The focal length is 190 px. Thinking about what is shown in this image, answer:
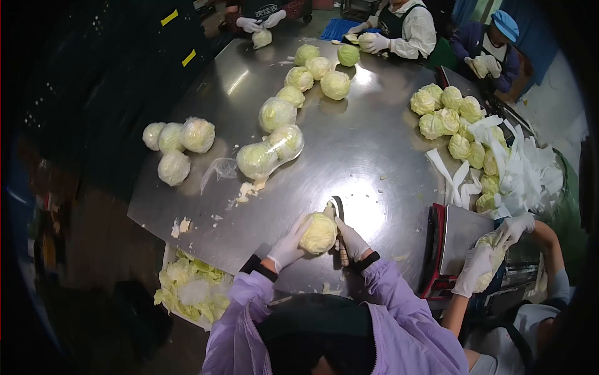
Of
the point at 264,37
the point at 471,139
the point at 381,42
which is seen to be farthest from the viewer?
the point at 264,37

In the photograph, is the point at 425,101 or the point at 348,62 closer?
the point at 425,101

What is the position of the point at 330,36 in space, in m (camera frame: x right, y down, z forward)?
(0.380, -1.950, 1.955)

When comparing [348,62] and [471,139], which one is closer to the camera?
[471,139]

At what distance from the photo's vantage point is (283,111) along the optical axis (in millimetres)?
596

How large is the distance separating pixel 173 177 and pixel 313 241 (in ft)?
1.73

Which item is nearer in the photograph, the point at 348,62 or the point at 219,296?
the point at 219,296

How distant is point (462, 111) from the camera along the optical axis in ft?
1.94

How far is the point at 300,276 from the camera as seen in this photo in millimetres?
531

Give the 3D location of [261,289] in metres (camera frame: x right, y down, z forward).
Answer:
(-0.094, 0.241, 0.390)

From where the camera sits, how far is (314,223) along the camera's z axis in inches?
19.12

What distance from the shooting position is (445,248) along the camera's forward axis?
426 mm

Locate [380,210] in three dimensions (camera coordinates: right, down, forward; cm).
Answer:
(25.4, 8.2, 58.1)

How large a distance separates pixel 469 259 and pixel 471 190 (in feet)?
1.45

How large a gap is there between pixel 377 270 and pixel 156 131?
3.088 feet

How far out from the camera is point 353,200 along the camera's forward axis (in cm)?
59.3

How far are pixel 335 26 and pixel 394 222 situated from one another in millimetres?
2859

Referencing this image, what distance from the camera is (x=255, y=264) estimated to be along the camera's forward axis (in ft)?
1.49

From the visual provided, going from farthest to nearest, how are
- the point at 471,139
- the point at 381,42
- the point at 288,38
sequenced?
the point at 288,38 > the point at 381,42 > the point at 471,139

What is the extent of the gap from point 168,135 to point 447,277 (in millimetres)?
1070

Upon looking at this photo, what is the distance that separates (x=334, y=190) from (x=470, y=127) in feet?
2.13

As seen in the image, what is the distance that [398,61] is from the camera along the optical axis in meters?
0.89

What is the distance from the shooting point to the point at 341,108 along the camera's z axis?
2.452 ft
